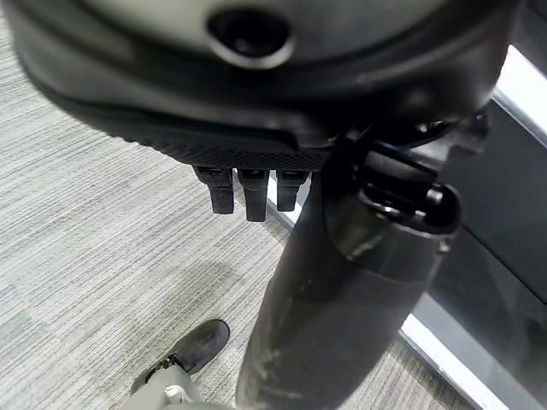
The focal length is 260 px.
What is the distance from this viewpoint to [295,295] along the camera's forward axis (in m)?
0.083

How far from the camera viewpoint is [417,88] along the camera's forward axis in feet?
0.169

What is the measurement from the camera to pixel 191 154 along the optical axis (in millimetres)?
72

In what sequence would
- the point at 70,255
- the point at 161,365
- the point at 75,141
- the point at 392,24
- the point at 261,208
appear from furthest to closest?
1. the point at 75,141
2. the point at 70,255
3. the point at 161,365
4. the point at 261,208
5. the point at 392,24

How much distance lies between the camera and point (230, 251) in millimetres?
578

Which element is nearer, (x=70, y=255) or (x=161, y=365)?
(x=161, y=365)

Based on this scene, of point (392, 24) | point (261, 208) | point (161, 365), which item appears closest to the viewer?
point (392, 24)

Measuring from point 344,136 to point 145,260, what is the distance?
1.833ft

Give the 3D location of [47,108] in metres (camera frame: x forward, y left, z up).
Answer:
(0.581, 0.538, 0.242)

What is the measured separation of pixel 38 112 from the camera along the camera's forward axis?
22.52 inches

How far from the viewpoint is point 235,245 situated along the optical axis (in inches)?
23.09

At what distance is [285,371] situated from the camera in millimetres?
98

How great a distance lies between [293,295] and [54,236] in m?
0.607

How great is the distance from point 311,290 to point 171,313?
1.688 feet

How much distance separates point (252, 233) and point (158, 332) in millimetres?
269

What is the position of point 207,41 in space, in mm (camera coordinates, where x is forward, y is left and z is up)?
(44, 13, 29)

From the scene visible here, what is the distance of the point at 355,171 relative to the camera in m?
0.067

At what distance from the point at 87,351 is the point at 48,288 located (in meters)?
0.136

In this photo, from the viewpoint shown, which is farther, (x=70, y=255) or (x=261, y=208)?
(x=70, y=255)

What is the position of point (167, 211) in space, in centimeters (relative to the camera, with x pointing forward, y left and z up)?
(57.2, 26.0, 0.8)

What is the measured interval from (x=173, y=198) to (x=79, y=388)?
375 millimetres

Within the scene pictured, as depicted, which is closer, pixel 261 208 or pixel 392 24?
pixel 392 24

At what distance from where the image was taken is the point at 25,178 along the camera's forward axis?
51.7 centimetres
